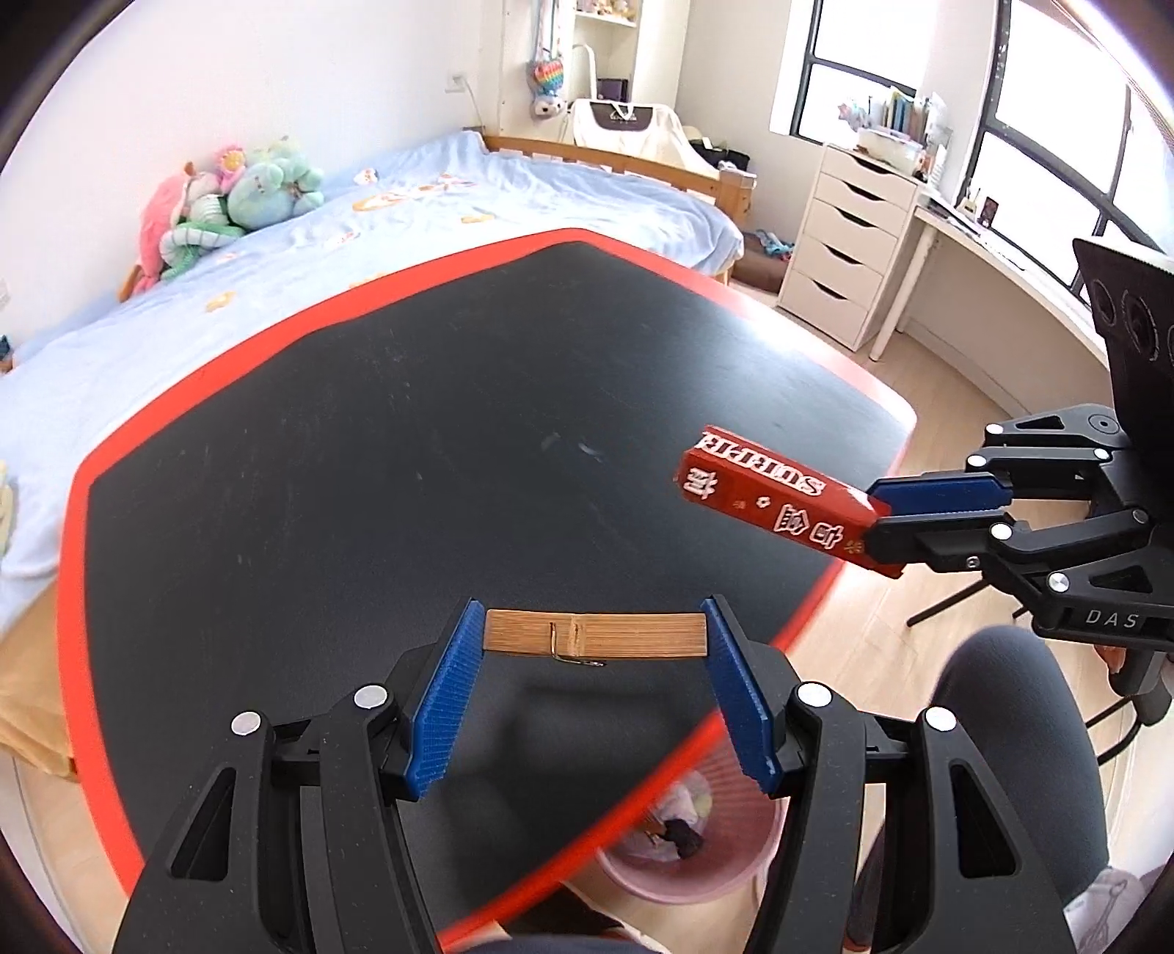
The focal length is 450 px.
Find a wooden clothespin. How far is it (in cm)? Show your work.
Position in the image: (595, 633)
Opposite edges: (595, 613), (595, 661)
Apparent size = 661 - 613 = 48 px
True size ≈ 1.3 cm
Distance = focal length * true size / apparent size = 450 * 1.3 / 48 = 12.2 cm
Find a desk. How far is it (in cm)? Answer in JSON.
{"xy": [367, 441], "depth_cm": 27.5}
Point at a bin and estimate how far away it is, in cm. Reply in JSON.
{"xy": [683, 845], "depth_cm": 45.8}
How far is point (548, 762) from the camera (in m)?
0.169
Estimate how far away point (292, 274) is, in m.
0.589
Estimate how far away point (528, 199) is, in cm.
86.0
